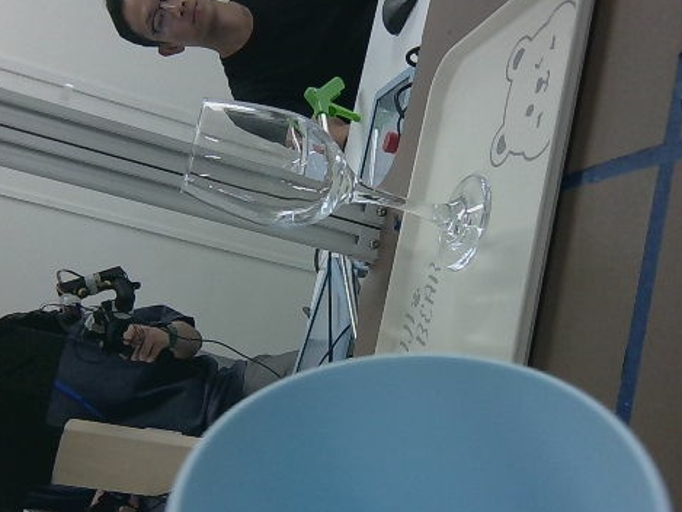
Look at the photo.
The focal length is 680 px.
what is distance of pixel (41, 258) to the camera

About 2.36 m

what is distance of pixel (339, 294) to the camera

About 1.05 m

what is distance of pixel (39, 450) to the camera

About 1.14 m

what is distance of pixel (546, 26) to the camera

About 0.44 m

